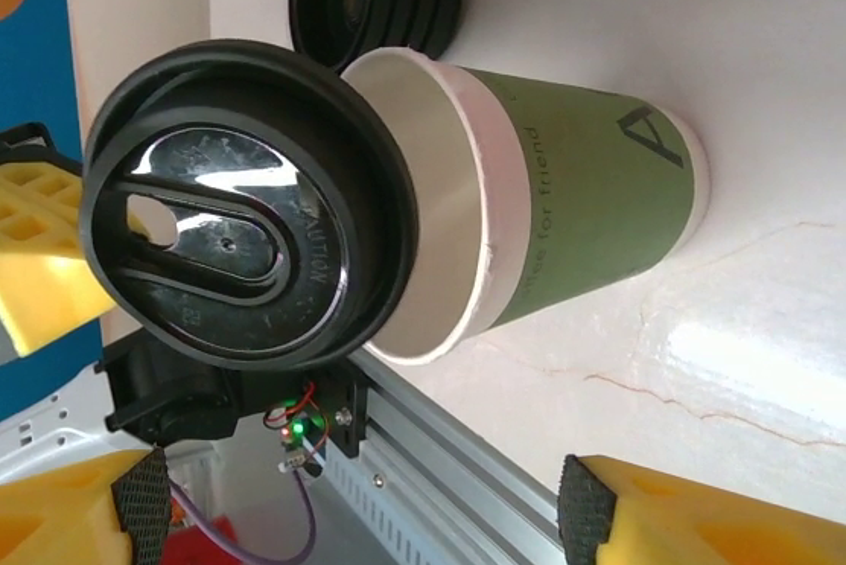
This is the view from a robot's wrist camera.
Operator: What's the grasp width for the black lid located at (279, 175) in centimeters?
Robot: 7.5
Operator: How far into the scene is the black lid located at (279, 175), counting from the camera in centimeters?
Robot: 12.1
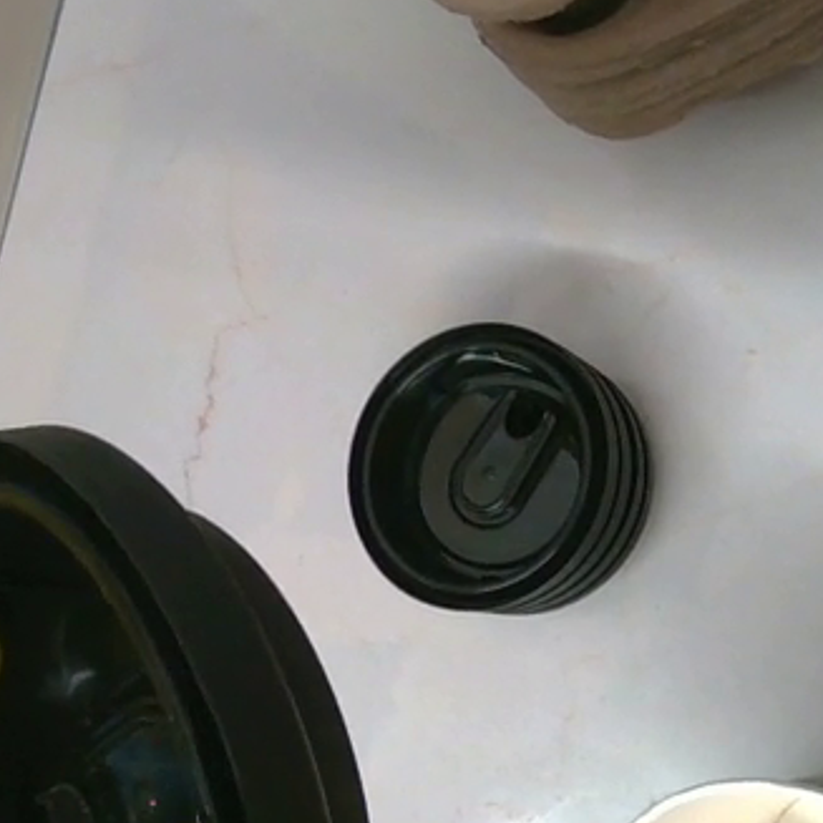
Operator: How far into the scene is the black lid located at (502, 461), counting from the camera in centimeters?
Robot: 31.7
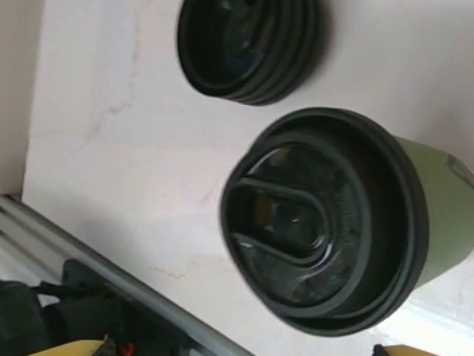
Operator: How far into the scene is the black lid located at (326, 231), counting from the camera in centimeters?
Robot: 18.8
